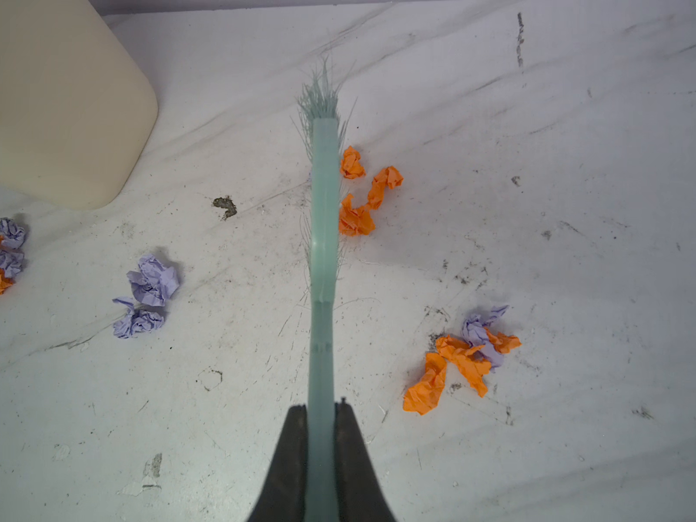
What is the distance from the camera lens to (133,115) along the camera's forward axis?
0.31m

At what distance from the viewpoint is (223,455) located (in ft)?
0.85

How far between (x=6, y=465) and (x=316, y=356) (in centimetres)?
40.9

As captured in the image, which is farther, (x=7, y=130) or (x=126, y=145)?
(x=126, y=145)

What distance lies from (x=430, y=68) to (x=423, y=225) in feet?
0.59

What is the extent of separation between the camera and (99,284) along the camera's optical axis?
0.994 feet

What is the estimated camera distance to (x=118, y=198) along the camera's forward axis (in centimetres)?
32.6

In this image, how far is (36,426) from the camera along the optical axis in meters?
0.27

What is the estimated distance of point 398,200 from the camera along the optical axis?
308 mm

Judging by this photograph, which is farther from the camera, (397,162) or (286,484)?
(397,162)

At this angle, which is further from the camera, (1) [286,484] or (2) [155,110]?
(2) [155,110]

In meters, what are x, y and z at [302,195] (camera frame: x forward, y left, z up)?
(0.315, 0.050, 0.067)

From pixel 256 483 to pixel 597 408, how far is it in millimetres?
287

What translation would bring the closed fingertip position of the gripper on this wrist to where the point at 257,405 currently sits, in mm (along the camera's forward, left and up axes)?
(174, 73, -78)

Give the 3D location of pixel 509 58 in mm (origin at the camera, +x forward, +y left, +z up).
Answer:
(339, -176, 210)

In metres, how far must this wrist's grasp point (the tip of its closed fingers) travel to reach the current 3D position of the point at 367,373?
0.18

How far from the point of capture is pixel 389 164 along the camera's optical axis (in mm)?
317

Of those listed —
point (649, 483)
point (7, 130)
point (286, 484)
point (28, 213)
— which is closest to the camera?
point (286, 484)

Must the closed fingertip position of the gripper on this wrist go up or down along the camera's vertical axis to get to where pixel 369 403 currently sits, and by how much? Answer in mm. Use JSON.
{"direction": "down", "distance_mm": 70}

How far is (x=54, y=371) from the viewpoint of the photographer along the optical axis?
0.28m

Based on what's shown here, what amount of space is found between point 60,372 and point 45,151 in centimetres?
21.2

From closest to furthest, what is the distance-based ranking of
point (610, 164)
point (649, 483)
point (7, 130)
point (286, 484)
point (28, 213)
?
1. point (286, 484)
2. point (7, 130)
3. point (649, 483)
4. point (610, 164)
5. point (28, 213)

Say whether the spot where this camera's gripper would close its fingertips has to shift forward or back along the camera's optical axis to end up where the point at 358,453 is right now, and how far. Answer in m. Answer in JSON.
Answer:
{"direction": "back", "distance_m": 0.021}

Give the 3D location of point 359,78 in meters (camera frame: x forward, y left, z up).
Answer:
(0.344, -0.012, 0.202)

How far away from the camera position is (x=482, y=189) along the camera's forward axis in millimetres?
306

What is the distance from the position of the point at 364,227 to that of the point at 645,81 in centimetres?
31.5

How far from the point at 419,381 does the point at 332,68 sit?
33.7 centimetres
